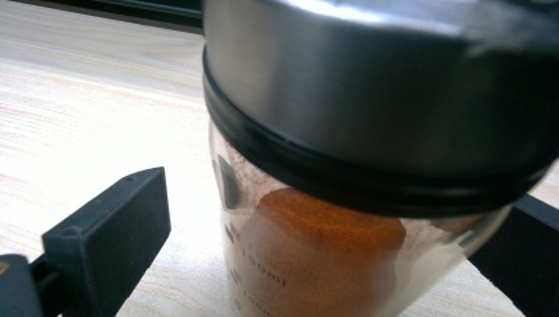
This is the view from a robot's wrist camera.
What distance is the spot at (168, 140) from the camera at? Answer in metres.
0.281 metres

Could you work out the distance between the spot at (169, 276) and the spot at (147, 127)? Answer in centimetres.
15.7 centimetres

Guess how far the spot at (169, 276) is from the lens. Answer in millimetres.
199 millimetres

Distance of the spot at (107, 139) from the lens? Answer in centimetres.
27.6 centimetres

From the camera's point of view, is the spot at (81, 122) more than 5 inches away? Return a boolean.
true

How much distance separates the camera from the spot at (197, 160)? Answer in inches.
10.6 inches

